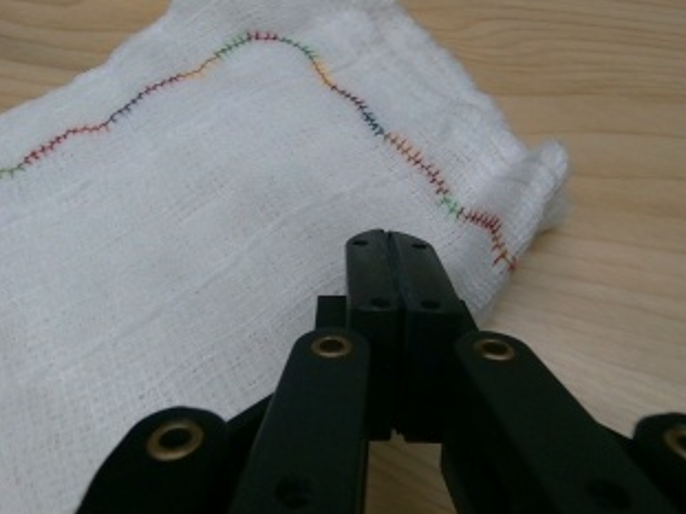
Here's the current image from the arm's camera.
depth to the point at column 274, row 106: 153 mm
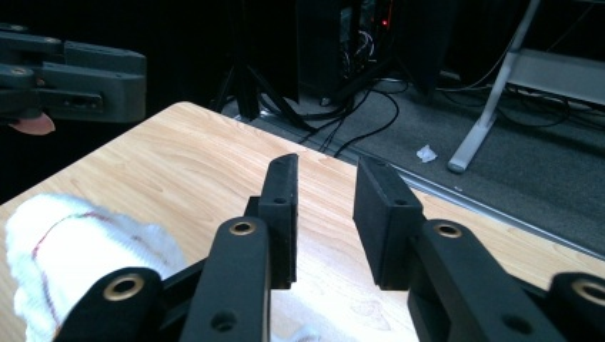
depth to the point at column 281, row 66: 1352 mm
